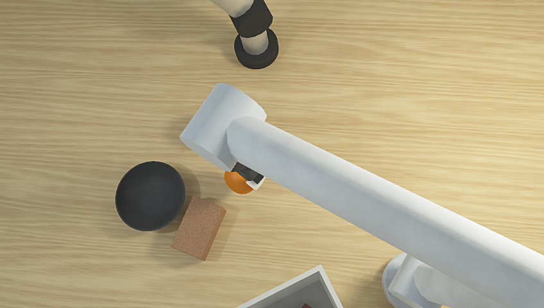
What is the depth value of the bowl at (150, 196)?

114.2 cm

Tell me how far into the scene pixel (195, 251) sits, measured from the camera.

105.3 cm

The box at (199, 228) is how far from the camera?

106.7 cm

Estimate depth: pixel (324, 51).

121.7 cm

